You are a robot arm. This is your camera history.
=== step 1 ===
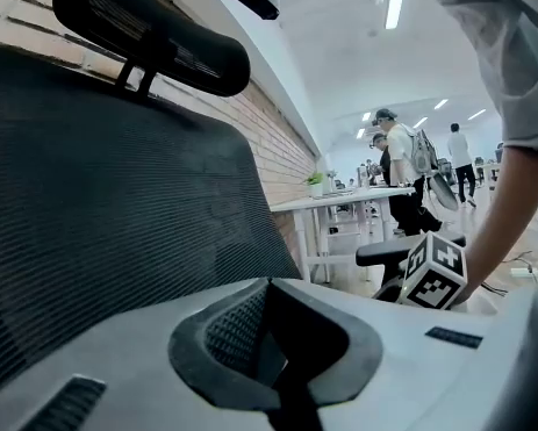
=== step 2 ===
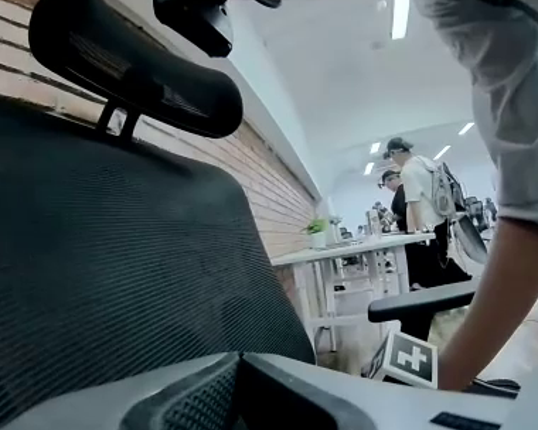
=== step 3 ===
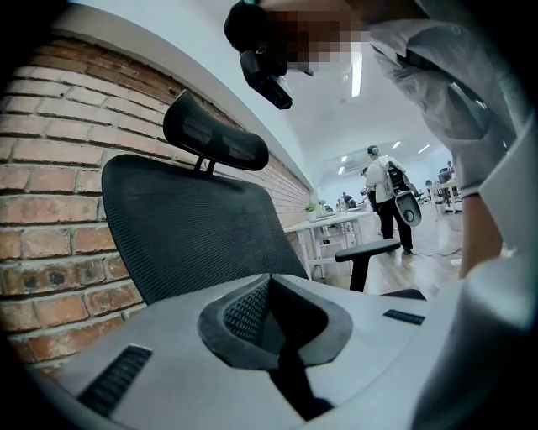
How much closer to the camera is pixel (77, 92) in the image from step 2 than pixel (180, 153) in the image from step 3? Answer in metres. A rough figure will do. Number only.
0.08
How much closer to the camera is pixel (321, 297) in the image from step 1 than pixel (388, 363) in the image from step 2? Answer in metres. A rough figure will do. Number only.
0.05
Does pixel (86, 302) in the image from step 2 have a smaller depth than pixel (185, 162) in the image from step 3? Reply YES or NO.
YES
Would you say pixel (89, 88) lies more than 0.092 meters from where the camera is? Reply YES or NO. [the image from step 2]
YES
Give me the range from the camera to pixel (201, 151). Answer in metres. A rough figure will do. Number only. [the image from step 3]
0.31
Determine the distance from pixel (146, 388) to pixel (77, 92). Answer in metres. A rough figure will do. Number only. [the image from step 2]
0.51
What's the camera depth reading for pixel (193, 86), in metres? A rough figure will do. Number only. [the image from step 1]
0.28
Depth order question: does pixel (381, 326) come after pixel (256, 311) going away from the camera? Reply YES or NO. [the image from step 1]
NO
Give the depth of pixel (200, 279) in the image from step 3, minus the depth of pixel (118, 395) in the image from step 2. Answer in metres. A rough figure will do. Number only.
0.17
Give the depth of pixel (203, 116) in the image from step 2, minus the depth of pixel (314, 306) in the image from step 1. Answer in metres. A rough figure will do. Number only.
0.32
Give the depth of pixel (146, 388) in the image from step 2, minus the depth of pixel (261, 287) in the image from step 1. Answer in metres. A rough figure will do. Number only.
-0.04
